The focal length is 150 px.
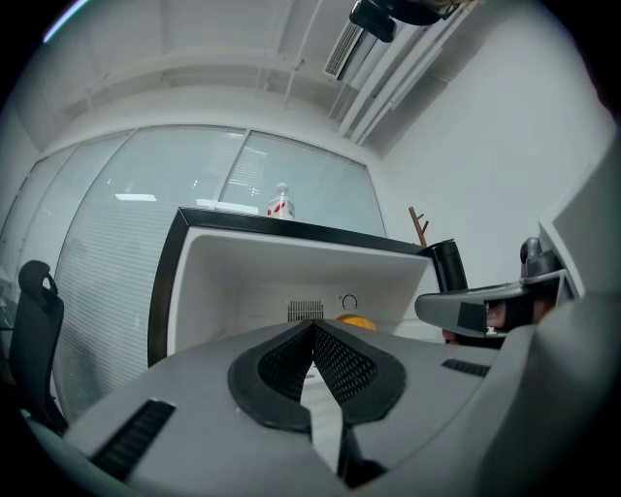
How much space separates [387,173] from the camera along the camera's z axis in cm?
130.9

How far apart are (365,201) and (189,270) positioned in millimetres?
1102

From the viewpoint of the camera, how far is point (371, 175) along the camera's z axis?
1171 mm

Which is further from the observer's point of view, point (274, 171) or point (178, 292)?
point (274, 171)

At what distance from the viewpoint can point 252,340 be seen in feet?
0.245

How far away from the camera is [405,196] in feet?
3.634

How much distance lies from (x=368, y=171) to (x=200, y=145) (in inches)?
52.83

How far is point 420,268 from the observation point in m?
0.231

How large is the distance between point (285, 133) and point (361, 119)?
759 millimetres

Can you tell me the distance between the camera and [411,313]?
0.782ft

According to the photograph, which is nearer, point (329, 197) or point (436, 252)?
point (436, 252)

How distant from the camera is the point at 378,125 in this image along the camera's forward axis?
4.667ft

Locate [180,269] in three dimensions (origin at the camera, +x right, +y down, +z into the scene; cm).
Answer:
(-11.6, 2.0, 10.4)

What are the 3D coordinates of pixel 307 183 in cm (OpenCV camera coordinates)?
(-2.8, -40.4, 88.6)

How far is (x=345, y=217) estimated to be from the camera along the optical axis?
88.9cm

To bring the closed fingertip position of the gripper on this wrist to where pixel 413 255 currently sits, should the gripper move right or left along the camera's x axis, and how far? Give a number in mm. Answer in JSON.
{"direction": "right", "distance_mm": 159}

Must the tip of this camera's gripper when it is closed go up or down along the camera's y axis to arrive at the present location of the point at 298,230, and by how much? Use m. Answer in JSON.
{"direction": "up", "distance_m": 0.071}

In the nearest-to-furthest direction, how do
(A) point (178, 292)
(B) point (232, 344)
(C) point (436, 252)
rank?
(B) point (232, 344)
(A) point (178, 292)
(C) point (436, 252)

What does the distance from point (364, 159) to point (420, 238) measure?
944 mm

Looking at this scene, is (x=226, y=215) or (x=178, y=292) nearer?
(x=178, y=292)

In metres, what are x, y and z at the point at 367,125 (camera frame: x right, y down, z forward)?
(0.543, -1.189, 1.134)

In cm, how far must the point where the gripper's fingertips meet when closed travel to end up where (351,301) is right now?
28.3

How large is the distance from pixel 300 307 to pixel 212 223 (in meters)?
0.260

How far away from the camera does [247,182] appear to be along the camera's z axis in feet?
2.447

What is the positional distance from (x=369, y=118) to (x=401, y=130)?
0.370 metres

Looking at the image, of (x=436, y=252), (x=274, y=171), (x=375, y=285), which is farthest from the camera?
(x=274, y=171)

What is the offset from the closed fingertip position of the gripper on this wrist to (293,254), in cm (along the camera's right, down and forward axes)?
(-2.9, -4.5, 5.6)
